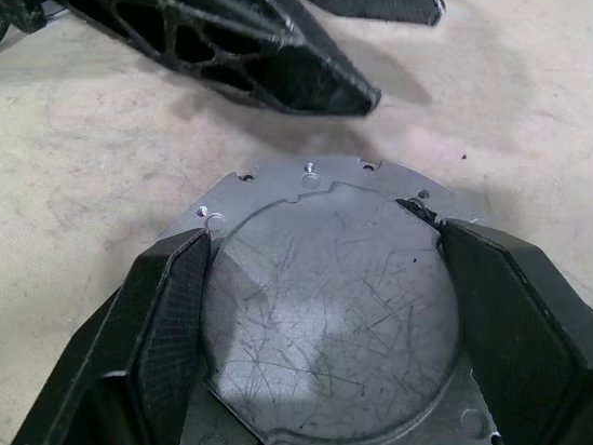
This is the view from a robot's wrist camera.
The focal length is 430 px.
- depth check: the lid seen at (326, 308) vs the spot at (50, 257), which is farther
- The spot at (50, 257).
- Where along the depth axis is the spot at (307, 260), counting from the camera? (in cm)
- 9.9 centimeters.
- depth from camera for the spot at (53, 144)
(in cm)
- 16.7 centimeters.
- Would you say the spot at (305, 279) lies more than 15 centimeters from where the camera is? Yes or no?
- No.
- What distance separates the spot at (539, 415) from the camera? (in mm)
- 64 millimeters.
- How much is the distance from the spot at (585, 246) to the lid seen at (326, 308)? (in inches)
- 4.0 inches.
